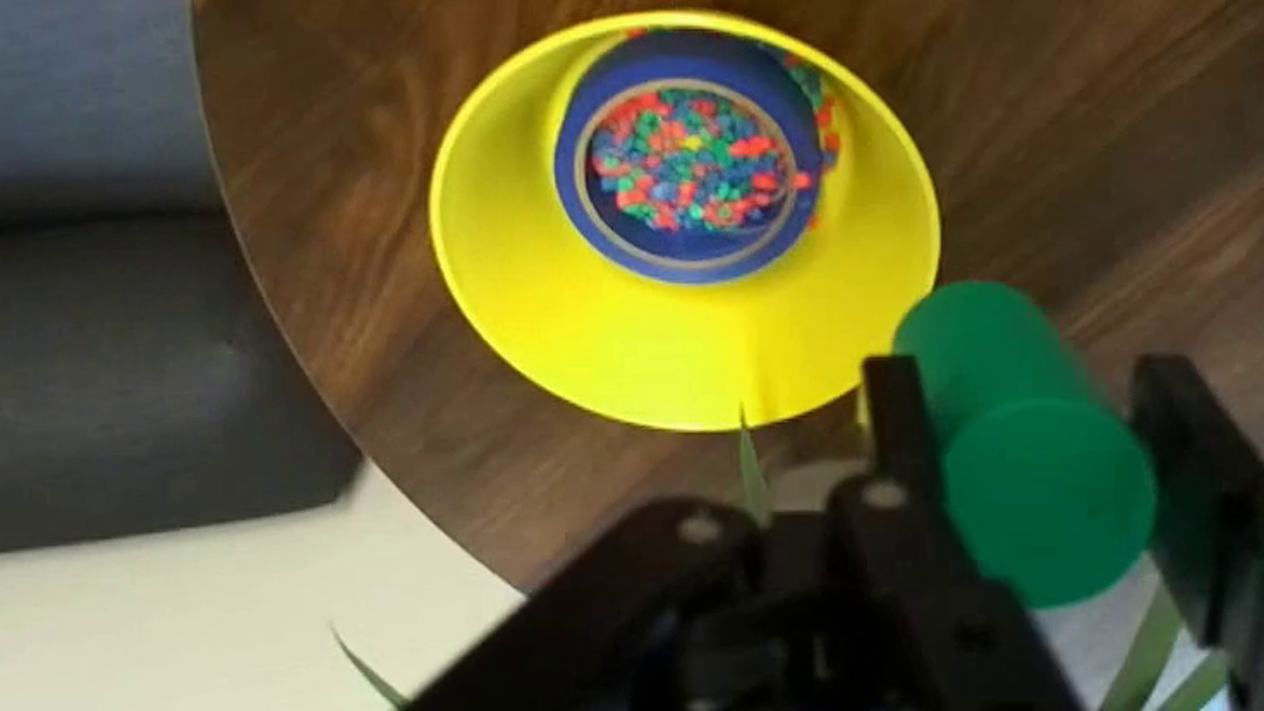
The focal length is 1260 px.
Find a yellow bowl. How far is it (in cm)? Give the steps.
Location: (674, 356)
Edge pixels: (560, 395), (802, 42)
Span in the image = sqrt((802 - 560)**2 + (395 - 42)**2) = 428 px
Physical span ~ 16.0 cm
Distance from the camera = focal length * physical span / span in the image = 1260 * 16.0 / 428 = 47.1 cm
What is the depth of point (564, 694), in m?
0.095
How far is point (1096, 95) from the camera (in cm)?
47.0
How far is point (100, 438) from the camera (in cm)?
122.9
